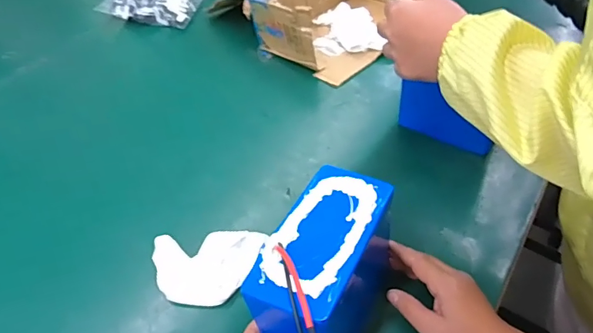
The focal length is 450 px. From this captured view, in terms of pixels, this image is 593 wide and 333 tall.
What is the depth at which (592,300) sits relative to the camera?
22.12 inches

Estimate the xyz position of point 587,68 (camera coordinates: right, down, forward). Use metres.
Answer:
(0.190, -0.065, 0.265)

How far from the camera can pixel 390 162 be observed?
61.3 centimetres

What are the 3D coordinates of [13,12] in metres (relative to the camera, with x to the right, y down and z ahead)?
(-0.554, -0.312, 1.065)

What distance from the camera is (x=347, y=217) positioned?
1.237 feet

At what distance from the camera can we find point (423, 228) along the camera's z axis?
56.5 centimetres

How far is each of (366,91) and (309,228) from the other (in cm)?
39.0

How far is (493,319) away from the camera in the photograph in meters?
0.399

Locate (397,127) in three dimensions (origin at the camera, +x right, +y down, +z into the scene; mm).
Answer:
(151, -58, 646)

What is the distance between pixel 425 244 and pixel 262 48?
451mm

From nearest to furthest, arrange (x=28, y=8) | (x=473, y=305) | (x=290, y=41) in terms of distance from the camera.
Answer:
(x=473, y=305) < (x=290, y=41) < (x=28, y=8)

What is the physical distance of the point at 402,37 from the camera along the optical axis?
1.470 ft

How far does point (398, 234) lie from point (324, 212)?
22.5 cm

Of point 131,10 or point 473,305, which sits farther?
point 131,10

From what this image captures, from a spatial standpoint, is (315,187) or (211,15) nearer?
(315,187)

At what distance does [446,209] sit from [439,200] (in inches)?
0.64

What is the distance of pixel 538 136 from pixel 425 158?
27.5cm

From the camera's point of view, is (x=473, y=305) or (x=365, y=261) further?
(x=365, y=261)

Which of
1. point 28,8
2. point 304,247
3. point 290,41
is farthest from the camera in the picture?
point 28,8

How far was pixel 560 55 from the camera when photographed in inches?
12.22

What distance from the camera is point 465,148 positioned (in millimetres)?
571

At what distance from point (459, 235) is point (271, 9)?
45.7cm

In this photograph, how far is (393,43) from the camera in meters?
0.461
